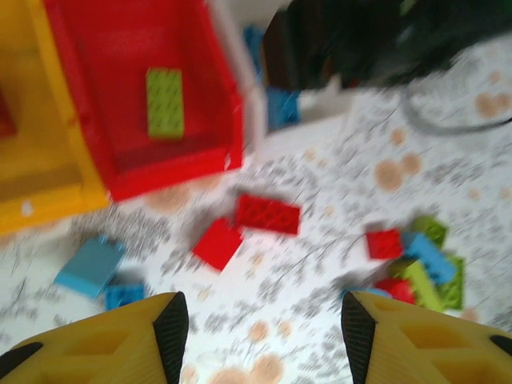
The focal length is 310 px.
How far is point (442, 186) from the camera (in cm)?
40.2
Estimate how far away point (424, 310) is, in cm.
7.5
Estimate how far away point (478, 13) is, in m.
0.144
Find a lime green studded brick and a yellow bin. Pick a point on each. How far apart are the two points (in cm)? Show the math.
Lime green studded brick: at (166, 119), depth ≈ 29.2 cm
Yellow bin: at (50, 182), depth ≈ 27.2 cm
Gap in the image plane ≈ 11.3 cm
Depth gap = 29.2 − 27.2 = 2.0 cm
Straight-line distance = √(gap in the image plane² + depth gap²) = √(11.3² + 2.0²) = 11.5 cm
